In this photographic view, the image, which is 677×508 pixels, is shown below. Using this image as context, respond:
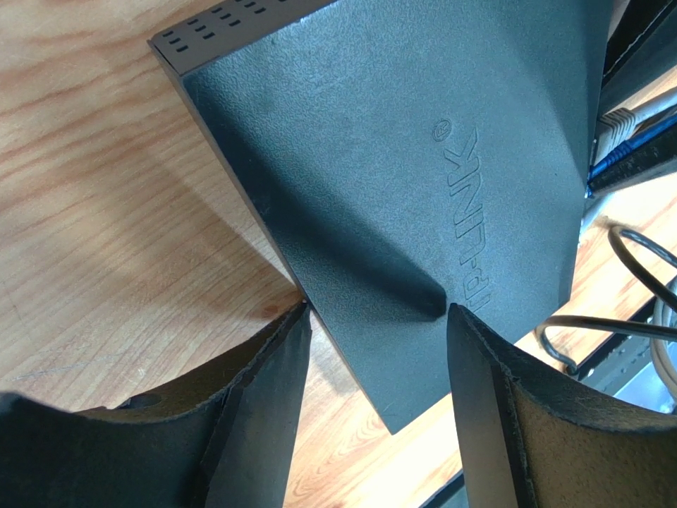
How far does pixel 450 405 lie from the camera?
265 millimetres

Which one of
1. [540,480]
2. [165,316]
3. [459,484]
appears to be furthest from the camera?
[459,484]

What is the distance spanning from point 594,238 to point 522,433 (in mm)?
200

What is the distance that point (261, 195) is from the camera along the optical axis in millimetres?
94

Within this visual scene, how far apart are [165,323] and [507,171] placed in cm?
10.2

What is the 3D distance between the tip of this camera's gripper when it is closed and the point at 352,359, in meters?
0.017

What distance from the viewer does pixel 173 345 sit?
134mm

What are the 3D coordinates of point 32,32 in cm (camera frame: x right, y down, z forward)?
(-5.1, -3.7, 8.0)

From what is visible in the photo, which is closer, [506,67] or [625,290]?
[506,67]

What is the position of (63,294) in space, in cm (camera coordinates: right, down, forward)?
(-6.2, 0.9, 11.0)

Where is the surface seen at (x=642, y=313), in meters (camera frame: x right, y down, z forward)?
(0.257, 0.050, 0.362)

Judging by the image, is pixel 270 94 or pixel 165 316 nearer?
pixel 270 94

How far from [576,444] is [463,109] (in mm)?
75

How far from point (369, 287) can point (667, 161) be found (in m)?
0.090

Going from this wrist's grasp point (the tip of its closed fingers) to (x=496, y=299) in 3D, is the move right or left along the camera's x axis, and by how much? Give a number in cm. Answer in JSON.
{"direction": "right", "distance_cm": 4.4}

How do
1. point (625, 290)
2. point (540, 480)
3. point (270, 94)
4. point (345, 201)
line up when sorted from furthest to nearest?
point (625, 290), point (345, 201), point (270, 94), point (540, 480)

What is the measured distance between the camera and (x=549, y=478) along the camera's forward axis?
0.058 metres

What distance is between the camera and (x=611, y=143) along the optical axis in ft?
0.461

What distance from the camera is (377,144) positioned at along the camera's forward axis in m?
0.098

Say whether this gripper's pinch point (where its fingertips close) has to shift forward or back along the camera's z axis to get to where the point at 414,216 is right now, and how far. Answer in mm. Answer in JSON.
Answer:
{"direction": "back", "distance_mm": 34}

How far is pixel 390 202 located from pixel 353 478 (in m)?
0.199

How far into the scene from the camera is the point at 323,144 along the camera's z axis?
93 millimetres

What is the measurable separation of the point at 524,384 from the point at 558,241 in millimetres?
92

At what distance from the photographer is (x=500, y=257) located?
143 millimetres

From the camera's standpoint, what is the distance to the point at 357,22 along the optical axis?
0.081 meters

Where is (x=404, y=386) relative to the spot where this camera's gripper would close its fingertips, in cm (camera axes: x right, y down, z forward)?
(1.1, 2.7, 1.4)

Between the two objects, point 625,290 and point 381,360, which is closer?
point 381,360
